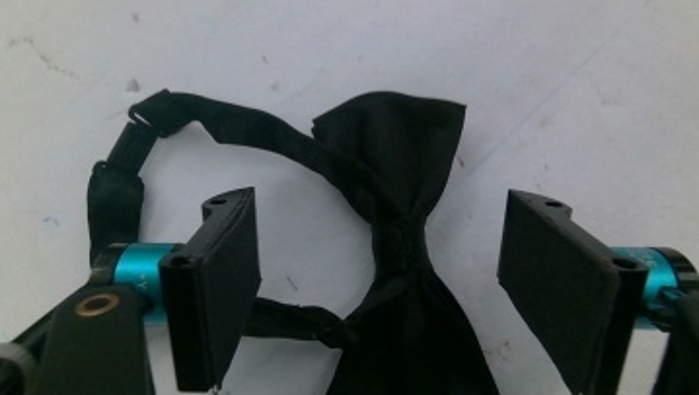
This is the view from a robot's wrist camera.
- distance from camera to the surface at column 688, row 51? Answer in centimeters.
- 13.6cm
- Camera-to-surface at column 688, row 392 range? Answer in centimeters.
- 6.0cm
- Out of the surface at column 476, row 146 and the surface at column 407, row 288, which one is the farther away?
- the surface at column 476, row 146
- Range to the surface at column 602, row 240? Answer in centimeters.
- 12.4cm
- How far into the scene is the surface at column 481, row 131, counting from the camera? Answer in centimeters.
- 13.9cm
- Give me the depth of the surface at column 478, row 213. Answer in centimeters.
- 13.2cm
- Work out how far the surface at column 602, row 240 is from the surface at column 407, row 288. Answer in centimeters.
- 6.0cm
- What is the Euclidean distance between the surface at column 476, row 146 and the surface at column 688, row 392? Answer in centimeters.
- 8.9cm
